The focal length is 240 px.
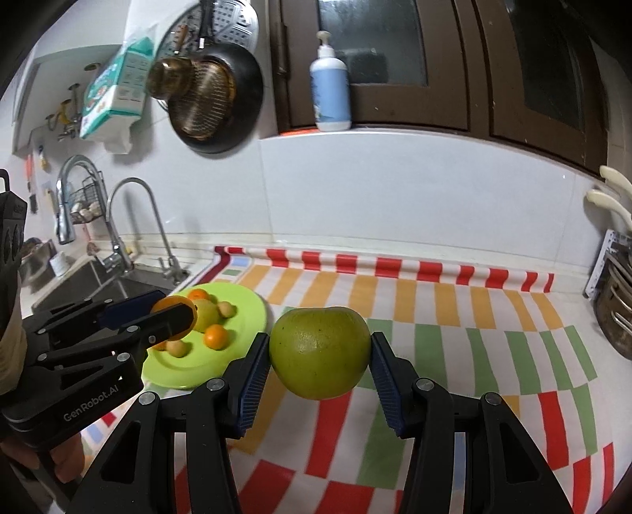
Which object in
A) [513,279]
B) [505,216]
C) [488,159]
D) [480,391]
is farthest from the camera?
[513,279]

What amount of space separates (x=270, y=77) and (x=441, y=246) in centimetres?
45.3

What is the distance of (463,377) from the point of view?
235 millimetres

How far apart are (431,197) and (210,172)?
0.427 meters

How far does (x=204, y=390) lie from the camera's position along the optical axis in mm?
67

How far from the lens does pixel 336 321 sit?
0.103 m

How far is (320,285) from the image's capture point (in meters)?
0.422

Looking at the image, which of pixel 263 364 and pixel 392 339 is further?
pixel 392 339

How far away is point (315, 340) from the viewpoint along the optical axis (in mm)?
98

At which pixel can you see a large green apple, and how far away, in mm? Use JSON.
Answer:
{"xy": [319, 352], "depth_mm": 96}

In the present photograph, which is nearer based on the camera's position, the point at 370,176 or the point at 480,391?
the point at 480,391

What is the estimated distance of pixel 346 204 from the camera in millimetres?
404

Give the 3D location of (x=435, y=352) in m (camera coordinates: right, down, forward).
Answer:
(0.148, 0.102, 0.276)

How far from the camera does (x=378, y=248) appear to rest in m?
0.426

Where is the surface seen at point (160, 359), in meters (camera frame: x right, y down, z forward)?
(-0.223, 0.123, 0.275)

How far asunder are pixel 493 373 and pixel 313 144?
16.82 inches

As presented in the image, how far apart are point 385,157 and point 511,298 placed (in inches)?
13.05

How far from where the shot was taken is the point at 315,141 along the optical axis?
0.358m
